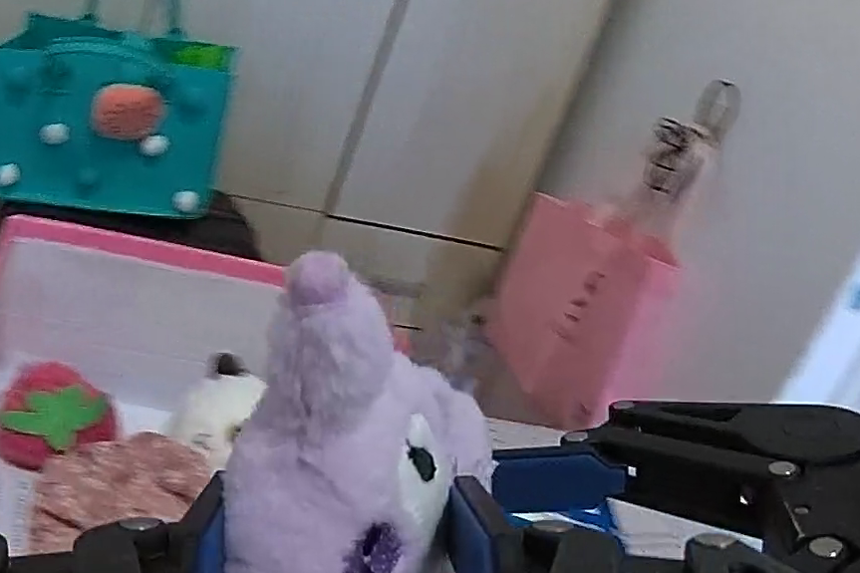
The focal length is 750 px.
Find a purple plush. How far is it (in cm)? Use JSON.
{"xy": [355, 442], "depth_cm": 14.3}
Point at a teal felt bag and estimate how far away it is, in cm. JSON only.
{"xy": [100, 119], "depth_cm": 79.5}
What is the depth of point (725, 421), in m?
0.195
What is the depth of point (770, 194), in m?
0.775
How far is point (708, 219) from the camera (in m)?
0.873
